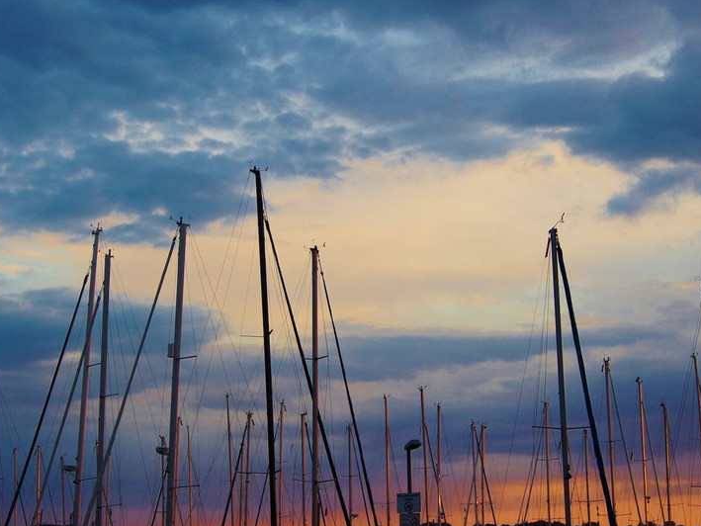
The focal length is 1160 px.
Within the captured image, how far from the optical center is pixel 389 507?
61.9m

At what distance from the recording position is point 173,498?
3632 cm

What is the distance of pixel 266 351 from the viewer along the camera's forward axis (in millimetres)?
36756

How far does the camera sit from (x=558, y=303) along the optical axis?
43.3 m

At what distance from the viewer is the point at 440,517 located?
217 feet

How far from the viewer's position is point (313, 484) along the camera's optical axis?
39.4 m

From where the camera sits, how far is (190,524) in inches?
2406

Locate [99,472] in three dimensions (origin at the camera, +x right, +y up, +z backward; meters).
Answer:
(-8.78, -7.31, -40.49)

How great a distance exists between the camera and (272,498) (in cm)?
3414

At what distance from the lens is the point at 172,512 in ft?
117

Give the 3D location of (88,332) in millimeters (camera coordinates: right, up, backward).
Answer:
(-9898, -2639, -43586)
